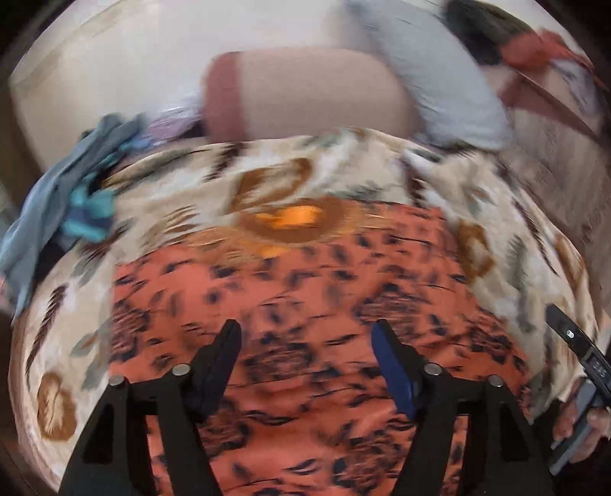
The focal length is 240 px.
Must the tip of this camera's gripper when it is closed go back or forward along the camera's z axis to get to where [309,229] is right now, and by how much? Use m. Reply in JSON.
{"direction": "forward", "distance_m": 0.189}

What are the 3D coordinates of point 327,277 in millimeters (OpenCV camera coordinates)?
(26, 18, 261)

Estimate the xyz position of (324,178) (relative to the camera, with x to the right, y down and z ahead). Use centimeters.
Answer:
(3.2, -13.9, 37.4)

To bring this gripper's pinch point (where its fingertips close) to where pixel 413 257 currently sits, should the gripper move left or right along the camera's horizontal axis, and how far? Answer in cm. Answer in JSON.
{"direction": "right", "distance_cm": 13.7}

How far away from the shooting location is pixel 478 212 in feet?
1.221

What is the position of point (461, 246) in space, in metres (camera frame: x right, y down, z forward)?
(0.251, -0.024, 0.313)

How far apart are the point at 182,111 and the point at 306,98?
12.73 inches

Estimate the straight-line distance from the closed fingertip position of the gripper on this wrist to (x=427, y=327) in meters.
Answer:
0.165

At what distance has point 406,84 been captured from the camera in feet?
1.254

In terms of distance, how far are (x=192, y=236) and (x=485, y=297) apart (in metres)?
0.450

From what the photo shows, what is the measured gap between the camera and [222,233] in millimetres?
320

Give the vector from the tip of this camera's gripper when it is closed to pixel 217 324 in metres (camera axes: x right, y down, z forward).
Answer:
(-0.091, 0.031, 0.094)

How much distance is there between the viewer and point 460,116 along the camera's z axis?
0.354 meters

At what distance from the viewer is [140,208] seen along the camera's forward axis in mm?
357

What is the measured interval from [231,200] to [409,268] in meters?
0.285

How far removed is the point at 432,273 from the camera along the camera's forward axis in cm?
25.9

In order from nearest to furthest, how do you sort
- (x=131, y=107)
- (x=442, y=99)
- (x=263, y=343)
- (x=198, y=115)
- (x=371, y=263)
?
(x=263, y=343)
(x=371, y=263)
(x=442, y=99)
(x=198, y=115)
(x=131, y=107)

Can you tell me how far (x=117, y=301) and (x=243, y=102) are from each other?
441 mm

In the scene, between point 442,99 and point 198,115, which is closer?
point 442,99

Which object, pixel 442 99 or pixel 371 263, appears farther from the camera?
pixel 442 99

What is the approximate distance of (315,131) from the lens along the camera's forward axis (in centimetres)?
46.6

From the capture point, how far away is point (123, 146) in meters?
0.422

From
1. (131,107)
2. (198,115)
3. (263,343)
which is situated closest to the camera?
(263,343)

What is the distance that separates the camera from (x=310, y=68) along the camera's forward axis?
39.3cm

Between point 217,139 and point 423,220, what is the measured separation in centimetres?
44.8

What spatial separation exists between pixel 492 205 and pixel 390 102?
33.6 centimetres

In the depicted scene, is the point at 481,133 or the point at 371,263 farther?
the point at 481,133
